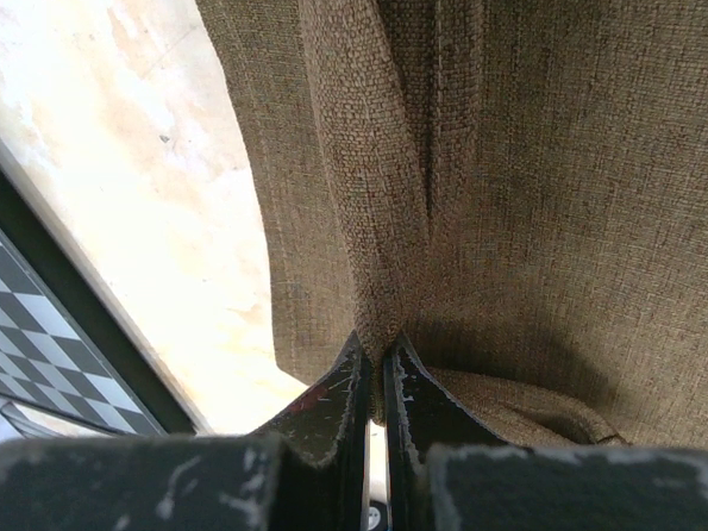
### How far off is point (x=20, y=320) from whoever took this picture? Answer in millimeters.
355 millimeters

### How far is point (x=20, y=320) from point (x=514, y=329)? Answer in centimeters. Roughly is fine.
33 centimeters

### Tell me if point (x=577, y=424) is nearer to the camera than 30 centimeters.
yes

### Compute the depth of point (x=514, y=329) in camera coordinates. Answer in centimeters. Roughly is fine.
17 centimeters

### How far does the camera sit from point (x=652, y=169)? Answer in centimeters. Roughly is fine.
12 centimeters

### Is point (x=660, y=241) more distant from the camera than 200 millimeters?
no

